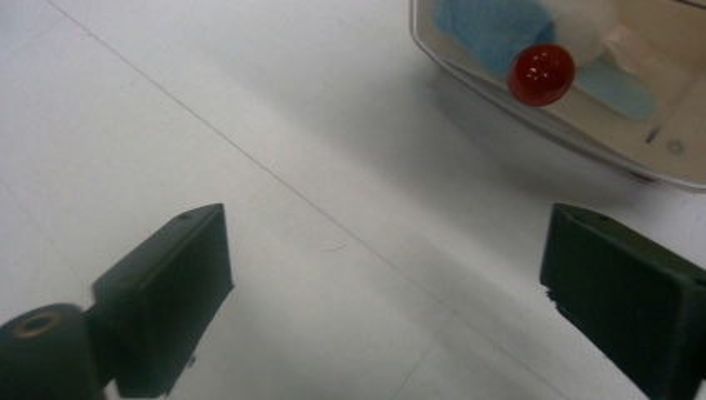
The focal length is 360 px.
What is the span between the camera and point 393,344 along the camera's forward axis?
13.3 centimetres

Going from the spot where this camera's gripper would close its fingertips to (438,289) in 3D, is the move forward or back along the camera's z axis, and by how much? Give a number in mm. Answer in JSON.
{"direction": "forward", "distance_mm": 26}

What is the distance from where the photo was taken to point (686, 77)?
0.136 m

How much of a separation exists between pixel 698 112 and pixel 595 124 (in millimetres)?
35

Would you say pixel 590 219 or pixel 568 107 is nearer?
pixel 590 219

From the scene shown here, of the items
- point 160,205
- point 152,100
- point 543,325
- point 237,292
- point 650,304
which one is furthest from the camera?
point 152,100

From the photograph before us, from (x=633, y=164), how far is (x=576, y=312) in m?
0.075

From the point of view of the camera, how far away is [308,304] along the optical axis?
5.62 inches

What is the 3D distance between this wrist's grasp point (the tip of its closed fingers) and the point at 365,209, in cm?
4.3

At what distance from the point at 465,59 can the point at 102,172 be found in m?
0.183

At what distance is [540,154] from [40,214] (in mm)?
238

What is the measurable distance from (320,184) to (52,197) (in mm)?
139

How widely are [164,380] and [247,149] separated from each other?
0.414 ft

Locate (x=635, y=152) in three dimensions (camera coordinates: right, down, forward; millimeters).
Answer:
(100, -17, 127)

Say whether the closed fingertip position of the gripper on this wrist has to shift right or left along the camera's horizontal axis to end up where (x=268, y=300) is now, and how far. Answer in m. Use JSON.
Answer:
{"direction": "left", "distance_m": 0.042}

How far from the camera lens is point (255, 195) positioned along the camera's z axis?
0.541ft

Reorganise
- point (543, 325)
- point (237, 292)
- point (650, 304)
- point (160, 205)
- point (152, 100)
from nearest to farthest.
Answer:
point (650, 304) → point (543, 325) → point (237, 292) → point (160, 205) → point (152, 100)

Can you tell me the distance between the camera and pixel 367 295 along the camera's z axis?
14.1cm

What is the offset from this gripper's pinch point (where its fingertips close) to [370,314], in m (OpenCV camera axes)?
(-0.002, 0.037, 0.026)

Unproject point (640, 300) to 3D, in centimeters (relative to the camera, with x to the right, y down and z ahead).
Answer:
(5.3, 1.9, 6.7)

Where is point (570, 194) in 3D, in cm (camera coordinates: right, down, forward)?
(8.8, -0.2, 14.5)

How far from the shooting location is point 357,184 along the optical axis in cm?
16.0

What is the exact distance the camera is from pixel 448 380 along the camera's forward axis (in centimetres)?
12.6

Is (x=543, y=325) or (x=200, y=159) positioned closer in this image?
(x=543, y=325)

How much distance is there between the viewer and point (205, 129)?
184 millimetres

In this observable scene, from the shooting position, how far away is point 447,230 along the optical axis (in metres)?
0.146
